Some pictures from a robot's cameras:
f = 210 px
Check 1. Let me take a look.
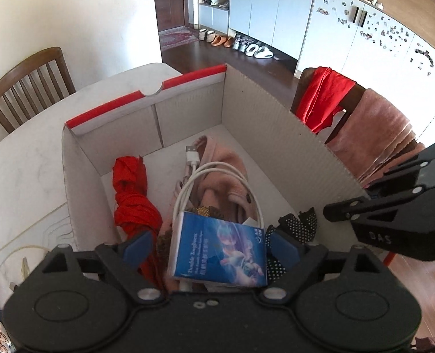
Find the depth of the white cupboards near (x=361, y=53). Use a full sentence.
The depth of the white cupboards near (x=361, y=53) is 107.9 cm.
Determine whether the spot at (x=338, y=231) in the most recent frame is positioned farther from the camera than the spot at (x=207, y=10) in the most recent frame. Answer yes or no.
no
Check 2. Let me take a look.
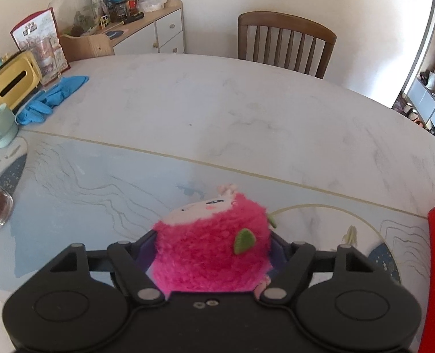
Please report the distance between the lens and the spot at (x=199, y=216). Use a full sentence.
The distance from the camera to the spot at (x=199, y=216) is 12.5 cm.
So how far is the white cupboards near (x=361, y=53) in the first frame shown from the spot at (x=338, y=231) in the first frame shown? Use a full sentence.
The vector from the white cupboards near (x=361, y=53) in the first frame shown to the spot at (x=338, y=231) in the first frame shown has a length of 158.5 cm.
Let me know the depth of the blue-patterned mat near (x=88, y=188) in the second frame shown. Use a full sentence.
The camera is separated from the blue-patterned mat near (x=88, y=188) in the second frame shown by 23.5 cm.
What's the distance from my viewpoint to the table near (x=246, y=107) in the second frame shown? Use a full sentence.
The estimated depth of the table near (x=246, y=107) in the second frame shown from the camera is 32.2 cm.
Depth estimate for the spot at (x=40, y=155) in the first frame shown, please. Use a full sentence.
In camera coordinates, the spot at (x=40, y=155) in the first frame shown has a depth of 28.7 cm.
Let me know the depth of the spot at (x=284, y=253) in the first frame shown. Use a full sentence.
As far as I can tell, the spot at (x=284, y=253) in the first frame shown is 11.0 cm from the camera.
